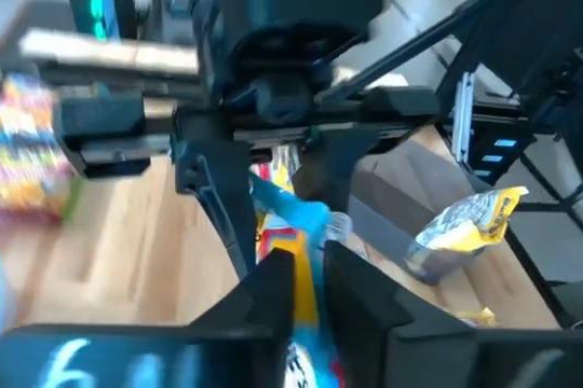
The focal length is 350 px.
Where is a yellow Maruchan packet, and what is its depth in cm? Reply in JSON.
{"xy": [469, 226], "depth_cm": 35.2}
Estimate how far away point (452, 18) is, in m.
0.531
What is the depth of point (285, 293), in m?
0.070
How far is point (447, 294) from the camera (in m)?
0.419
